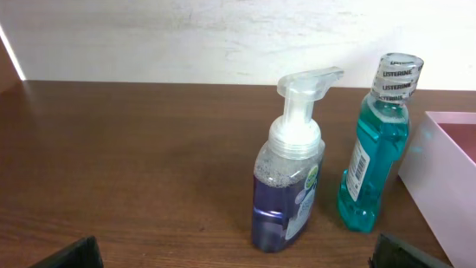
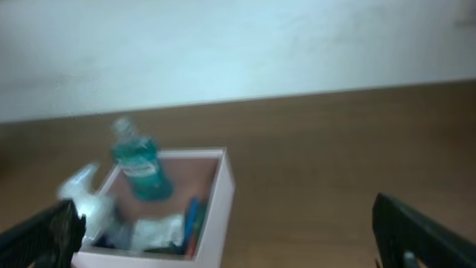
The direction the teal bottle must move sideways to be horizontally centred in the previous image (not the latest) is left.
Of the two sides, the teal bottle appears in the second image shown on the left.
